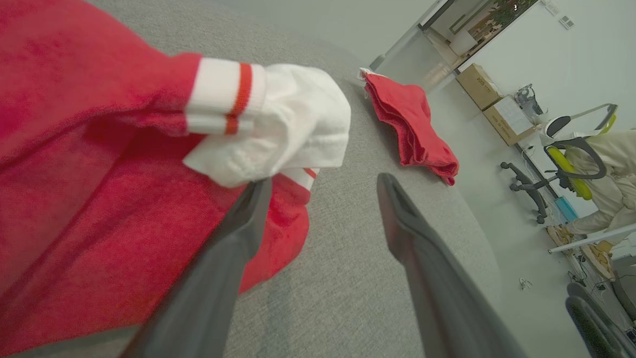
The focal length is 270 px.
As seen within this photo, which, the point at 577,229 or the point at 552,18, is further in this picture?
the point at 552,18

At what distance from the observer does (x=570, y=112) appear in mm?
2386

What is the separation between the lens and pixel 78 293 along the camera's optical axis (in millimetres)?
83

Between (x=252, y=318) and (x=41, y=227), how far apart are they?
0.287 feet

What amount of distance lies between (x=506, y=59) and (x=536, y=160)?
109.3 centimetres

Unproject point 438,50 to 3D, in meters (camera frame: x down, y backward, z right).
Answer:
(-1.628, -3.245, 1.529)

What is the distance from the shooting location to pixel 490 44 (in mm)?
2680

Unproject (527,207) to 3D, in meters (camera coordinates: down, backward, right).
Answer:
(0.225, -2.065, 1.664)

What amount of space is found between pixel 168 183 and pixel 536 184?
8.317 ft

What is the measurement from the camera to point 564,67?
2.359 metres

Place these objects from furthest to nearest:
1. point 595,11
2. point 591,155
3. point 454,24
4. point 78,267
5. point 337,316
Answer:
point 454,24 → point 595,11 → point 591,155 → point 337,316 → point 78,267

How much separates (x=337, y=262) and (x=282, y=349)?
0.060m

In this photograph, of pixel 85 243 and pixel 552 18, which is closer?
pixel 85 243

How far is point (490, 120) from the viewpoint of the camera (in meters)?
2.723

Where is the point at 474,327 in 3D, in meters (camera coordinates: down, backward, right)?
(0.032, -0.056, 0.033)

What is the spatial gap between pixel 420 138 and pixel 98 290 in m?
0.265

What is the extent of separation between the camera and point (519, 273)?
136.9cm

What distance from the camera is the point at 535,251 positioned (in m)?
1.673

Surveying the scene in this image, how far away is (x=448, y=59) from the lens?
3203 mm

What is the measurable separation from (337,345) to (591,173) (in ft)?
7.261

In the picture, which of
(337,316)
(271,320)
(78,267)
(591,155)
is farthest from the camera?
(591,155)

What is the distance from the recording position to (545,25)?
238.9cm

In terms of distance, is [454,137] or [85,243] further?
[454,137]
